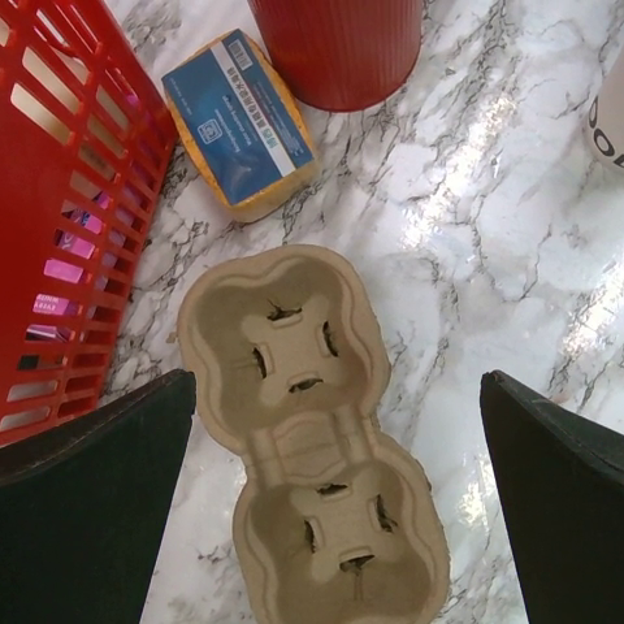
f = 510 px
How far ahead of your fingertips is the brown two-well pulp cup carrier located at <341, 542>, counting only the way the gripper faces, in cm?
Roughly 1 centimetre.

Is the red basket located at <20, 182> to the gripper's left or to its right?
Going by the photo, left.

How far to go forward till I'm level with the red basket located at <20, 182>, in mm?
97 millimetres forward.

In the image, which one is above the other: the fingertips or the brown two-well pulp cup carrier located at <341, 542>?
The fingertips appear above the brown two-well pulp cup carrier located at <341, 542> in the image.

